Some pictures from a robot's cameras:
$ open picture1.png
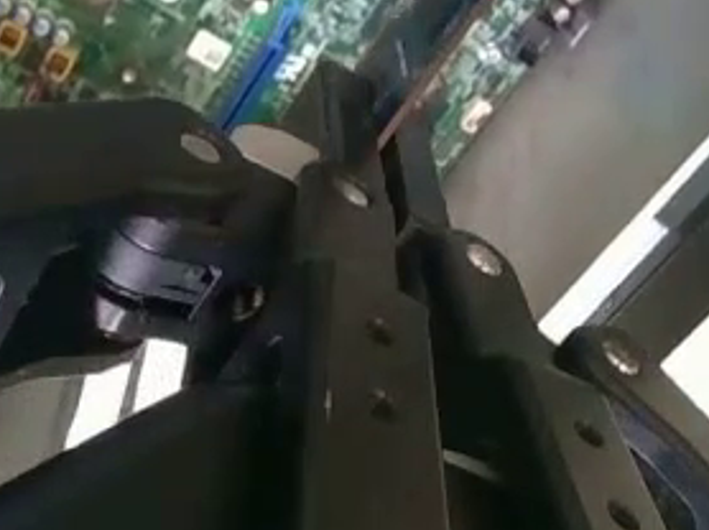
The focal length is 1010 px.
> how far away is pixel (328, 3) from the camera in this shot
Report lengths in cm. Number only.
34.1
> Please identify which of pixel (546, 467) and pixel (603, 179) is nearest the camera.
pixel (546, 467)
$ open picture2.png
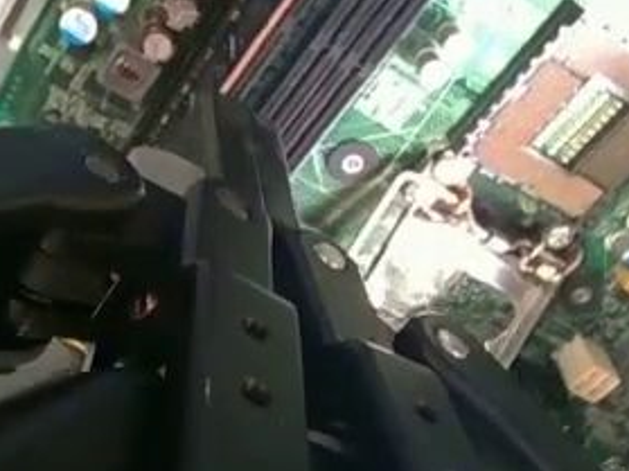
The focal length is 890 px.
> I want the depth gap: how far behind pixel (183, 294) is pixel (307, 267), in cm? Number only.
2.5
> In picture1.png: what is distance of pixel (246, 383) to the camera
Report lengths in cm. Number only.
9.0
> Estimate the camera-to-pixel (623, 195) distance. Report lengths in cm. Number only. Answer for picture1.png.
27.3
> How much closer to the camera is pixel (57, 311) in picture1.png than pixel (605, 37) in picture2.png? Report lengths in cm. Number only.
9.8
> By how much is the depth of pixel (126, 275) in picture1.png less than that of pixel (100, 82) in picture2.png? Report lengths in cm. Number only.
8.1
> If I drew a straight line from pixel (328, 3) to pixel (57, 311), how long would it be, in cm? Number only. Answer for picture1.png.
25.9
